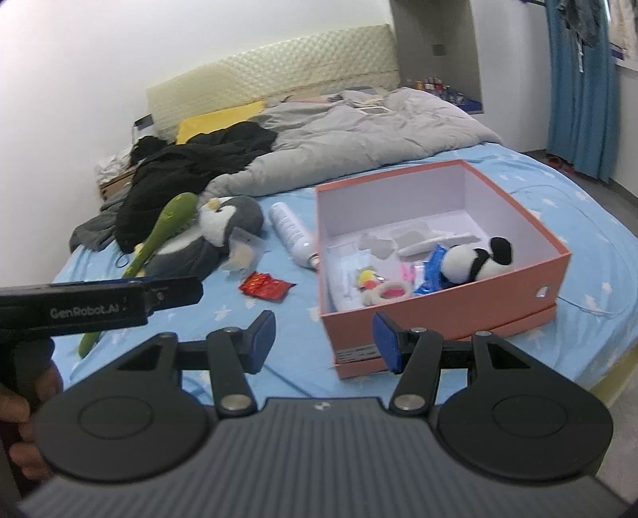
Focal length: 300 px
box (x, y)	<438, 310>
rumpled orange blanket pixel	not in frame
camera range to the spot at pixel <330, 80>	178.2 cm
the spot at pixel <91, 277> to the penguin @ <215, 235> straight line	50.9 cm
which farther the spot at pixel <134, 362> vs the spot at pixel <248, 44>	the spot at pixel <248, 44>
